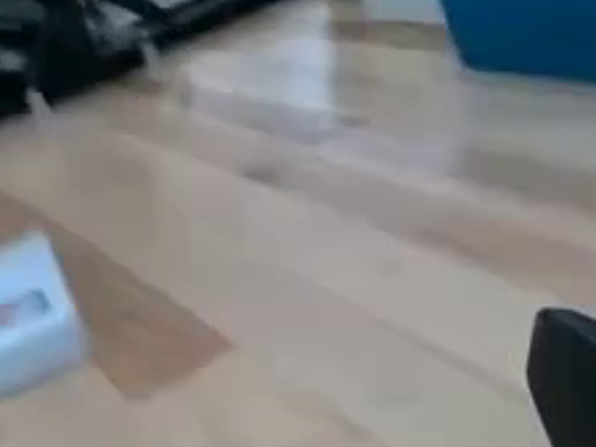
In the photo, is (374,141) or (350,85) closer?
(374,141)

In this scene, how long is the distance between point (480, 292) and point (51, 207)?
10.23 inches

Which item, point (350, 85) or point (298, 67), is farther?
point (298, 67)

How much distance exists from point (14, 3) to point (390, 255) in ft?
0.65

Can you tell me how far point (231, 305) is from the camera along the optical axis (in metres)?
0.35

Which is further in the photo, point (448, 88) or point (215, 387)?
point (448, 88)

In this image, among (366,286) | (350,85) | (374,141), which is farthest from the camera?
(350,85)

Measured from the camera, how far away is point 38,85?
0.66 m

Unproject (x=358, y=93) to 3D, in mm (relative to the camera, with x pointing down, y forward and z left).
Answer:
(-79, 537, -35)

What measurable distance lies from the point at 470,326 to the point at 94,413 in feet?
0.45

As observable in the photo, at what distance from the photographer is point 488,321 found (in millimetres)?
315

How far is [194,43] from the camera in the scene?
0.72 m

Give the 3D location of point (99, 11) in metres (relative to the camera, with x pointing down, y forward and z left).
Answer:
(-0.177, 0.700, 0.166)

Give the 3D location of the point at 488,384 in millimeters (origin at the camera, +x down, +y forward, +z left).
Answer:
(50, 286, -58)

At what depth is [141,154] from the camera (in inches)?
20.71

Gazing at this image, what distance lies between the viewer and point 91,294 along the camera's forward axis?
38.6 centimetres

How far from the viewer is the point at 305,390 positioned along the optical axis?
298 millimetres

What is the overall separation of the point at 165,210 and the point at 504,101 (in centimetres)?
18.9

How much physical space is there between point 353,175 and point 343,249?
71mm

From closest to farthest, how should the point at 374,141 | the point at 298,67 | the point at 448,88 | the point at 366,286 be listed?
the point at 366,286
the point at 374,141
the point at 448,88
the point at 298,67

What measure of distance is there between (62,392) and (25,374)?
0.02 meters

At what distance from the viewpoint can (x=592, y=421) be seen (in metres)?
0.10

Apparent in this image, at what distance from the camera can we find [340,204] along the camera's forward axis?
0.41 metres
